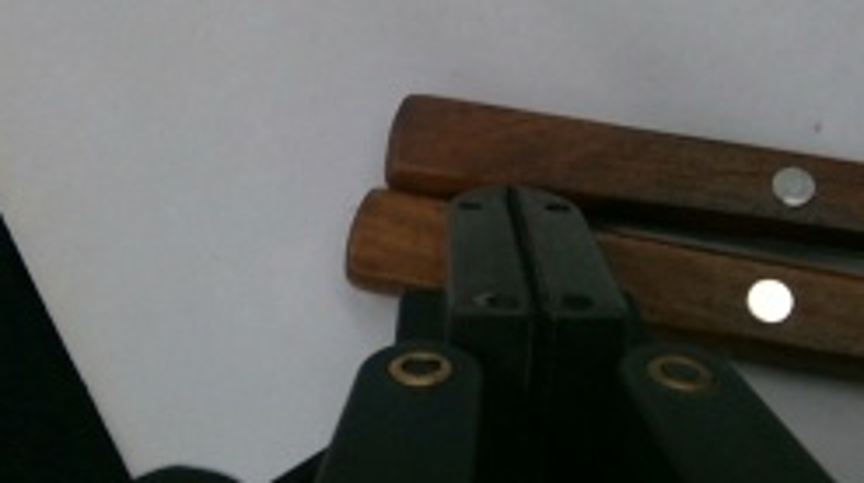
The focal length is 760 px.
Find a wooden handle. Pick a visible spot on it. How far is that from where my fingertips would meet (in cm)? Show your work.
Where the fingertips would meet: pixel (489, 233), depth ~ 11.2 cm
Wooden handle: pixel (662, 180), depth ~ 10.9 cm
Ahead = object depth - fingertip depth = 10.9 - 11.2 = -0.3 cm
Right of the fingertips ~ 2.5 cm
Down from the fingertips ~ -0.8 cm
Distance = sqrt(ahead**2 + right**2 + down**2) = sqrt((-0.3)**2 + 2.5**2 + (-0.8)**2) = 2.6 cm
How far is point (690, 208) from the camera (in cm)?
10.9
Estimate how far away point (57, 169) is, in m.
0.140
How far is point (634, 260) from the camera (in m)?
0.094
